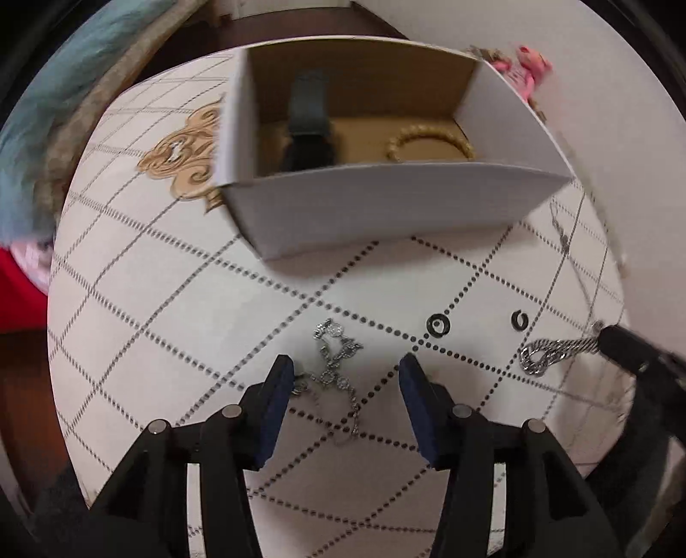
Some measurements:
Need depth of the dark watch located at (311, 125) from the camera. No need to be exact.
Answer:
11 centimeters
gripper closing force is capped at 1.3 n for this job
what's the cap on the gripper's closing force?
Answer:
the closing force is capped at 1.3 n.
For this photo, is the spot at (143, 141) or the open white cardboard box located at (386, 206) closer to the camera?
Answer:
the open white cardboard box located at (386, 206)
How far are the open white cardboard box located at (386, 206) and the spot at (143, 141) from each other? No need to be exact.
Answer:
23 centimeters
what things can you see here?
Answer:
there's an open white box with a dark watch-like item and a gold beaded bracelet in it, some silver chains, two small dark rings, a pink toy and the black gripper, all around a patterned table.
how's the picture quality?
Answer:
it's a bit soft and grainy with dim, uneven indoor light and dark corners.
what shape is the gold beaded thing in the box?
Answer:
a round ring
